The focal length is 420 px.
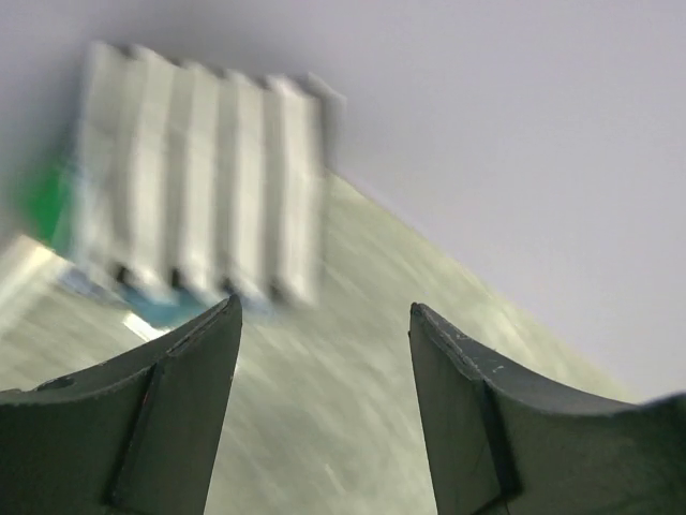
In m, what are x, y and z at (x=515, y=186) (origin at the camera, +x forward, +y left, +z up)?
(0.377, -0.157, 0.067)

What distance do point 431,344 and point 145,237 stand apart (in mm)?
272

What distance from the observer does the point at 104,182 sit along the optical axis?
1.051ft

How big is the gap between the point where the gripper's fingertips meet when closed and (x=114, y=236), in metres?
0.241

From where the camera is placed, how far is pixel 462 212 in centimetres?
44.3

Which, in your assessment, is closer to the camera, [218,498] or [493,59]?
[493,59]

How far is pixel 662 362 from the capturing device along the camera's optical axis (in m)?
0.476

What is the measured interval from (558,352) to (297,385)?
0.336 metres

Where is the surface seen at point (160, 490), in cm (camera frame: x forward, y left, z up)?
(8.6, 3.8, -4.8)

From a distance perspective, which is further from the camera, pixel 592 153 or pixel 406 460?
pixel 406 460

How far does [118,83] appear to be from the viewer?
0.346m

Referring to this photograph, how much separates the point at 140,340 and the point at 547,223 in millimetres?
392

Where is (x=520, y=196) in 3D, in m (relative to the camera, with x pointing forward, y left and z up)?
(0.384, -0.164, 0.058)

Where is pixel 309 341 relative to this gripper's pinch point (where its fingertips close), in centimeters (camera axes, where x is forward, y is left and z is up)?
(27.9, 2.7, -6.5)

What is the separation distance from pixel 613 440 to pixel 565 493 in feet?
0.047

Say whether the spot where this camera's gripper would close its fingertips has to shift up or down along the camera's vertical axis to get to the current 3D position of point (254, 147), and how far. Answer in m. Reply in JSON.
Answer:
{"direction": "up", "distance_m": 0.111}

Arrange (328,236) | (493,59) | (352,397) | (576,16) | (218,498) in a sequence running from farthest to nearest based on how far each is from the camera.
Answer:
(328,236), (352,397), (218,498), (493,59), (576,16)

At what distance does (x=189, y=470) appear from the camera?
3.99 inches

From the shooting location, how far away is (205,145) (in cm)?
34.1

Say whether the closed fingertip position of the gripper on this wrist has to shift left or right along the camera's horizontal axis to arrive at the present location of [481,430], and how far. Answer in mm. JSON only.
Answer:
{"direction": "right", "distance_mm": 31}

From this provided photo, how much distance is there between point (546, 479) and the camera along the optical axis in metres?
0.056

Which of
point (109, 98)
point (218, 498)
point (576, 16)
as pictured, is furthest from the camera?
point (218, 498)

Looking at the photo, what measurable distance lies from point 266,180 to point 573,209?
0.267 meters

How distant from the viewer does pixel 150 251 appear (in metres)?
0.321

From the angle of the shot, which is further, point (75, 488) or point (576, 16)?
point (576, 16)

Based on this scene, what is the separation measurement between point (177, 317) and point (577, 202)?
0.368 metres

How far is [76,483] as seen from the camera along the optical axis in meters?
0.063
